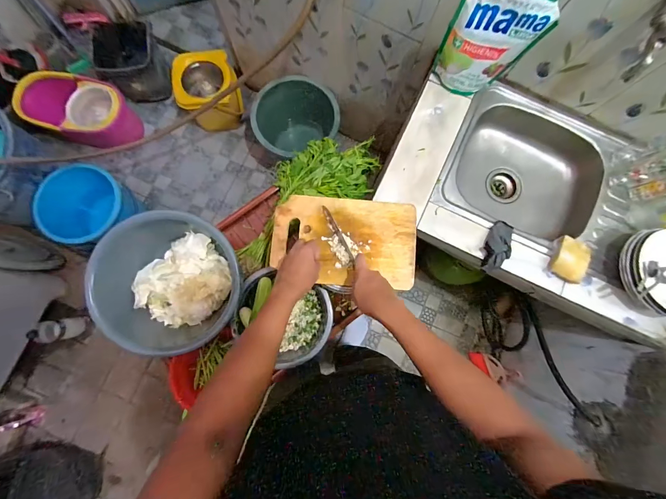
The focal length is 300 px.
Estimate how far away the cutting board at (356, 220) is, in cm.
62.2
